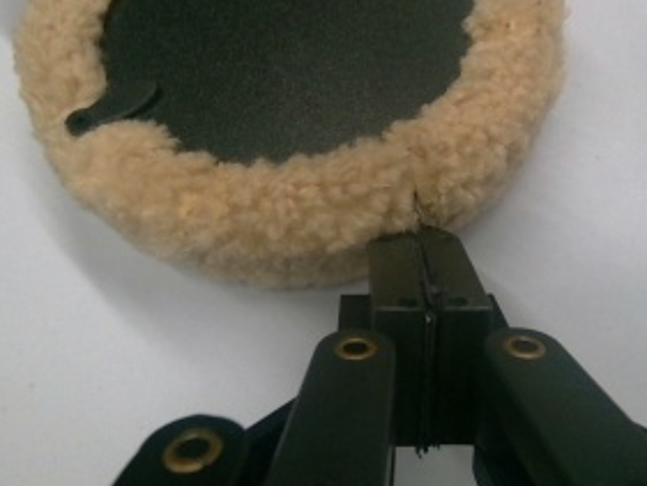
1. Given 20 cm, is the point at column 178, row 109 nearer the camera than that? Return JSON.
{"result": true}
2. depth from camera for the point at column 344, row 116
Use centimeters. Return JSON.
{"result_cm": 9.5}
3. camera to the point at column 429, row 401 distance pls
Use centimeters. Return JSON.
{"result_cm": 7.5}
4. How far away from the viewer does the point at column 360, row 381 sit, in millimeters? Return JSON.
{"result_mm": 62}
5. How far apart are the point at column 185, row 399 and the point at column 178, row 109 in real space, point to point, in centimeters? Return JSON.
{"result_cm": 6.1}
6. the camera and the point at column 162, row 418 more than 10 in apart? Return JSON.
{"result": false}
